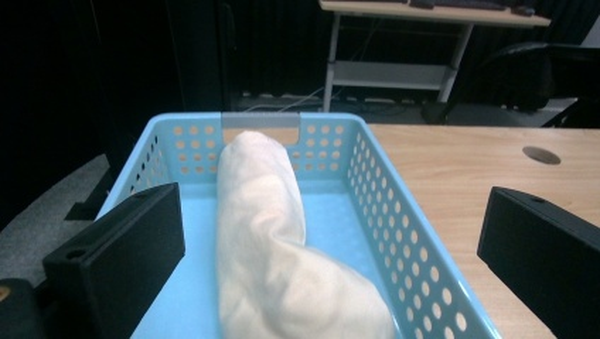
### Is the point at [453, 137] further away from the camera than the point at [532, 223]? Reply YES or NO.
YES

### Is the point at [411, 48] further away from the camera than the point at [522, 82]? Reply YES or NO.
YES

### Is the point at [341, 170] further away from the camera than the point at [323, 82]? Reply YES or NO.
NO

### What's the distance to the point at [481, 93] from the camera position (cm)?
206.0

### If I drew a straight line from the point at [453, 137] to the point at [341, 170], how long would it be (cm)?
23.0

